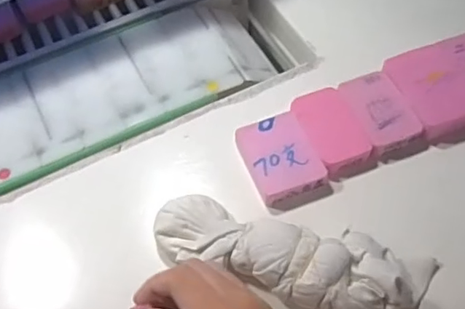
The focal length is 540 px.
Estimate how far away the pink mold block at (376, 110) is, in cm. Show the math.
Edges: (358, 77), (402, 152)
Physical span ≈ 7.5 cm
Span in the image = √((402 − 358)² + (152 − 77)²) = 87 px
Distance from the camera = focal length × physical span ÷ span in the image = 540 × 7.5 ÷ 87 = 46.6 cm
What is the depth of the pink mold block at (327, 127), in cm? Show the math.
Edges: (311, 92), (358, 171)
Physical span ≈ 7.8 cm
Span in the image = √((358 − 311)² + (171 − 92)²) = 92 px
Distance from the camera = focal length × physical span ÷ span in the image = 540 × 7.8 ÷ 92 = 45.8 cm
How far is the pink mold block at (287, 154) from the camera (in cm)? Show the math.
Edges: (265, 118), (305, 202)
Physical span ≈ 7.6 cm
Span in the image = √((305 − 265)² + (202 − 118)²) = 93 px
Distance from the camera = focal length × physical span ÷ span in the image = 540 × 7.6 ÷ 93 = 44.1 cm
